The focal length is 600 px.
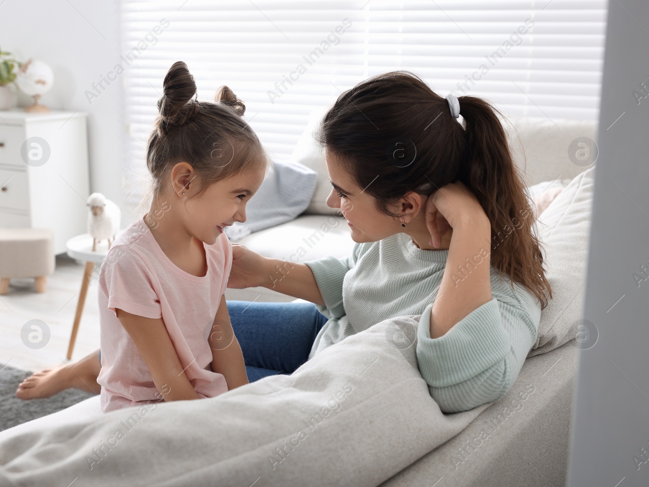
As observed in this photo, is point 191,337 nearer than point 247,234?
Yes

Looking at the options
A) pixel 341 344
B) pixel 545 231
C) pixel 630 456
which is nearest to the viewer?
pixel 630 456

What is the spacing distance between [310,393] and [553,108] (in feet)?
8.26

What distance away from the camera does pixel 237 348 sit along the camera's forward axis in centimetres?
122

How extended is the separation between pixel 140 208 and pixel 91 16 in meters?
2.77

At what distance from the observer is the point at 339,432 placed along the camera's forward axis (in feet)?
1.79

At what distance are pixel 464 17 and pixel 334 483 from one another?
2686 millimetres

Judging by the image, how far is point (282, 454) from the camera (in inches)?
20.2

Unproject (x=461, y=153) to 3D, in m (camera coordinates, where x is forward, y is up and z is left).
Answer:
(1.00, 0.15, -0.23)

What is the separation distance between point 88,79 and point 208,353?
9.43ft

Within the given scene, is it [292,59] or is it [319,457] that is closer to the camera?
[319,457]

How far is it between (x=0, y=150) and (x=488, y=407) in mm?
3191

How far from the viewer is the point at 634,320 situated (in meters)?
0.42

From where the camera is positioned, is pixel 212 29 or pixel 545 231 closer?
pixel 545 231

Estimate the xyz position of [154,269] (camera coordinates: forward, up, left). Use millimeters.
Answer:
(1030, -46, 294)

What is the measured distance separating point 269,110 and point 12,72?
5.07 feet

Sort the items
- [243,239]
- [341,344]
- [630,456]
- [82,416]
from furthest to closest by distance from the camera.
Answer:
[243,239] → [82,416] → [341,344] → [630,456]

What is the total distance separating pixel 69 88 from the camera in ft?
11.7

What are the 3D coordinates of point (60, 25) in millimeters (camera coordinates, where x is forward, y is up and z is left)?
(3509, 1293, 1567)

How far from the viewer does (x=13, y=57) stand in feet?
11.9

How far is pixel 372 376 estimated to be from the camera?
0.62 m

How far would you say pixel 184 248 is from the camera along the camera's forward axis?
3.66 ft

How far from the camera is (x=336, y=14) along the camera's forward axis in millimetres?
3071
